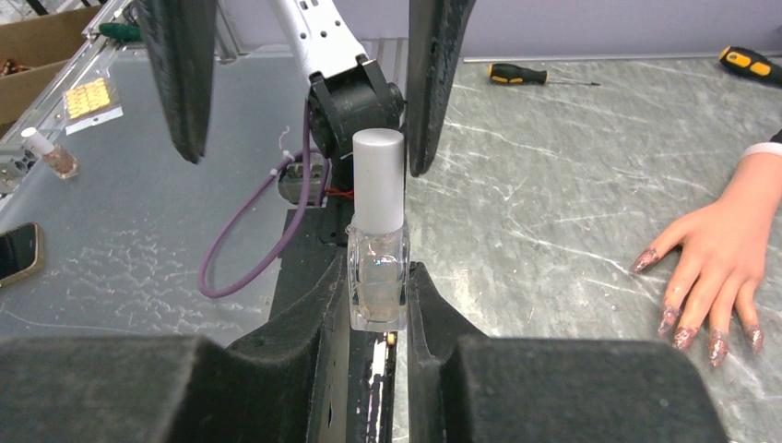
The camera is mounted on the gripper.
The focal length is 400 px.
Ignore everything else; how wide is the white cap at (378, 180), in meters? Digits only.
0.014
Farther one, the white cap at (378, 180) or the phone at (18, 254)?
phone
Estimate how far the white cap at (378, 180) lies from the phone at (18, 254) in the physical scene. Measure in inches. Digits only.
21.3
